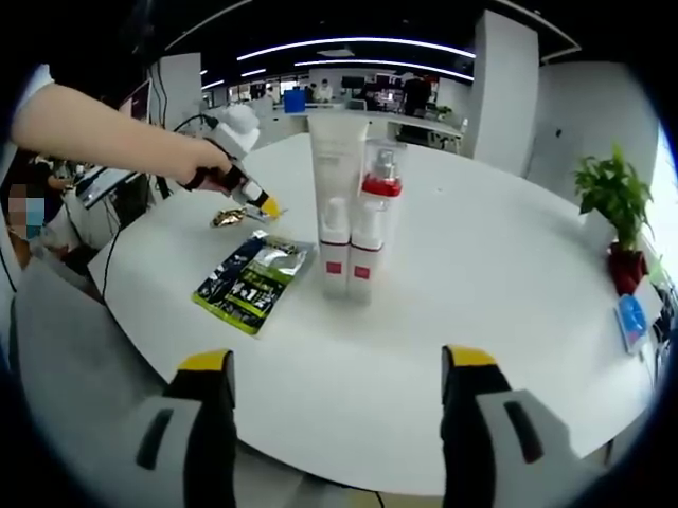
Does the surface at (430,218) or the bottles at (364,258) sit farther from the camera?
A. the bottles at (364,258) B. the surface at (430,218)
B
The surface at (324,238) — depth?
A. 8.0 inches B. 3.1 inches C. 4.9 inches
A
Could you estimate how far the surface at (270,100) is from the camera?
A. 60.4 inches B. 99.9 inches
B
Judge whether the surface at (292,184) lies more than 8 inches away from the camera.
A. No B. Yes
B
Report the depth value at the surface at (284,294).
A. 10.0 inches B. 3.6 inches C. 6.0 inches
A
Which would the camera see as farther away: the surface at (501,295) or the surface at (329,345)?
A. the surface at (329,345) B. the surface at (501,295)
B
